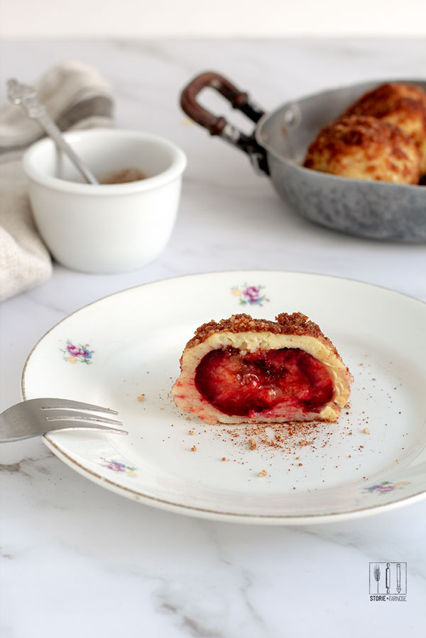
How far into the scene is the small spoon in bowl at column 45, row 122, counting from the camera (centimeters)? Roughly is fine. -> 68 cm
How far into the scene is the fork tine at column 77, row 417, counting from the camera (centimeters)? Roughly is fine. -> 50 cm
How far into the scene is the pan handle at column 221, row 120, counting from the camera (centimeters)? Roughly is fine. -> 69 cm
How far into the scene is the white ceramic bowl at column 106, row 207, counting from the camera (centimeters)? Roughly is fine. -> 63 cm
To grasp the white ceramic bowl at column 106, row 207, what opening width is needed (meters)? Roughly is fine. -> 0.08 m
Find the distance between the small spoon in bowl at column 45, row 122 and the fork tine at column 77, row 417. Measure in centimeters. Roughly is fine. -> 24 cm
